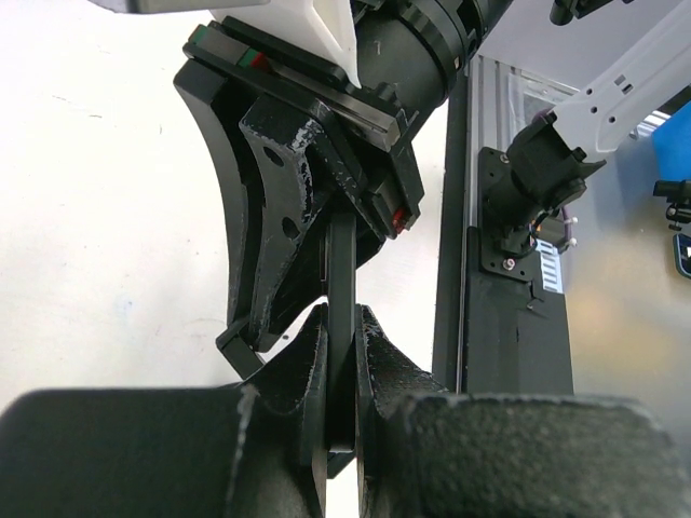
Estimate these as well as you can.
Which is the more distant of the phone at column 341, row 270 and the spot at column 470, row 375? spot at column 470, row 375
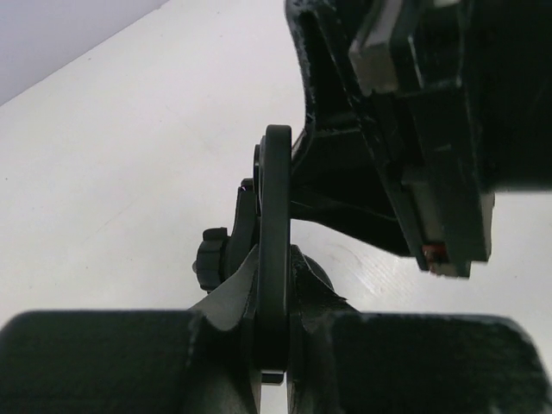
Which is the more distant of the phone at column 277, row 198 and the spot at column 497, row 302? spot at column 497, row 302
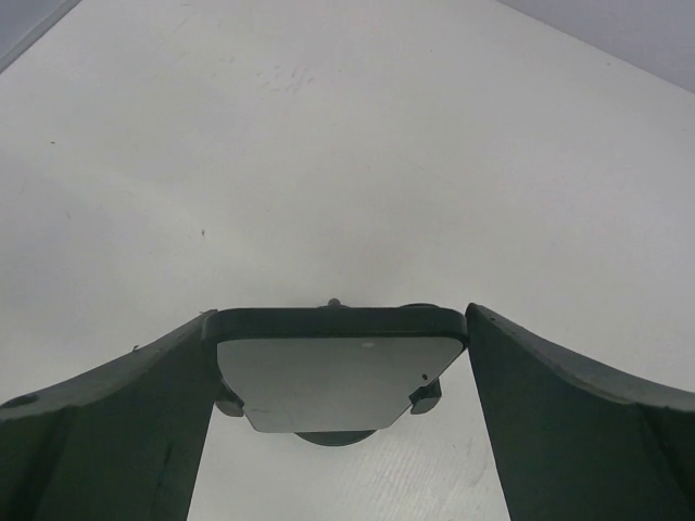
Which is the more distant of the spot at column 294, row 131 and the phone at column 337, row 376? spot at column 294, row 131
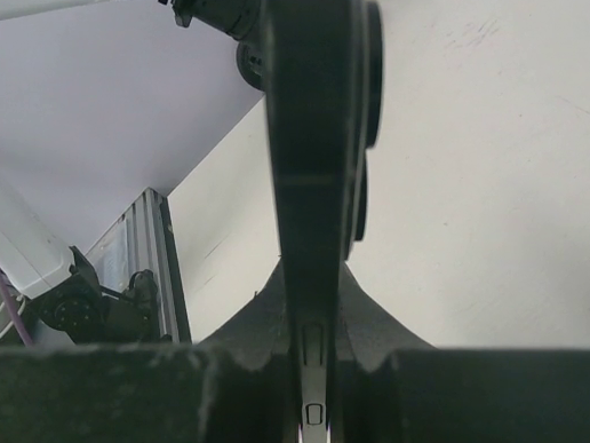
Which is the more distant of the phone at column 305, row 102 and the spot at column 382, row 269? spot at column 382, row 269
